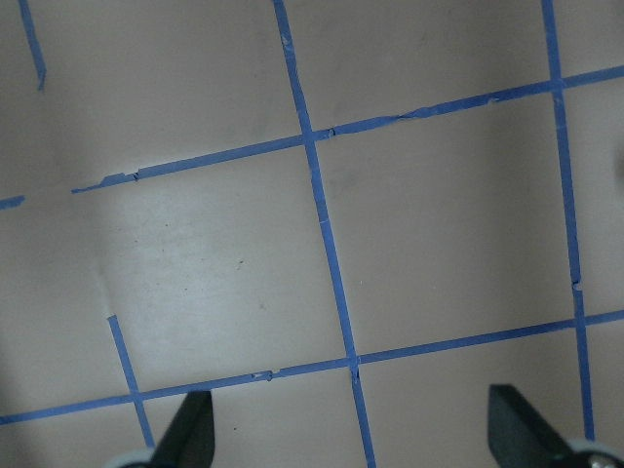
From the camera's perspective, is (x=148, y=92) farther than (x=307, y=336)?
No

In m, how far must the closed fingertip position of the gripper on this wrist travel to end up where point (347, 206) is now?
0.312

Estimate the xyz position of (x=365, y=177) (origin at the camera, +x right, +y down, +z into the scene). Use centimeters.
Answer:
(5.1, -5.6, 45.3)

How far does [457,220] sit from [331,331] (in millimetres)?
176

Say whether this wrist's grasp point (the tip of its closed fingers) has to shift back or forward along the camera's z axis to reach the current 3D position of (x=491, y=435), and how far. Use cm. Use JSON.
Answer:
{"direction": "back", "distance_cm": 1.8}

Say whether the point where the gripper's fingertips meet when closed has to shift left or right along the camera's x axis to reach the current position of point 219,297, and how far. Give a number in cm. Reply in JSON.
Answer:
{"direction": "left", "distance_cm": 11.3}

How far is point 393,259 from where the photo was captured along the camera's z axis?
0.468m

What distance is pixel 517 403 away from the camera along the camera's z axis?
5.07 inches

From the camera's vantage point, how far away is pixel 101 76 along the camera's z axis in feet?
1.463

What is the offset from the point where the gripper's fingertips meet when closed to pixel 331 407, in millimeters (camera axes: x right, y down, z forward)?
(8, 135, 344)

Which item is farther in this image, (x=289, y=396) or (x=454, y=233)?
(x=289, y=396)

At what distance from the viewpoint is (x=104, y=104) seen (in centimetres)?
45.1

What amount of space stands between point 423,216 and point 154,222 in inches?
10.90

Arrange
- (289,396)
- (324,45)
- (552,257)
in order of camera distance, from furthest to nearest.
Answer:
(289,396)
(552,257)
(324,45)

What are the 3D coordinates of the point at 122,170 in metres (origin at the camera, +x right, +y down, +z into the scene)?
(-0.196, -0.065, 0.463)

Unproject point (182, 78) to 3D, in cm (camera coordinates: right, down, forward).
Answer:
(-12.8, -15.2, 44.3)

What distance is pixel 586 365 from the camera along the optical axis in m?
0.480

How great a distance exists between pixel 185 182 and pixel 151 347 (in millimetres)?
188

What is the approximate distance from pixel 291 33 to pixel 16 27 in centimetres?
27.1

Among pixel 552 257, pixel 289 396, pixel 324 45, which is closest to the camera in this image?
pixel 324 45

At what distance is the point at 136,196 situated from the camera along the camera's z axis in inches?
18.42

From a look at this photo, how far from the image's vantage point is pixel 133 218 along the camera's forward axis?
47.3 cm

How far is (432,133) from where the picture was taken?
44.1 cm

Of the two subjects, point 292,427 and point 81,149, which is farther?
point 292,427

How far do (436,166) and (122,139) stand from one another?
315mm

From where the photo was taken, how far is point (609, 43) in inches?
16.40

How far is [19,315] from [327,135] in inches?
15.42
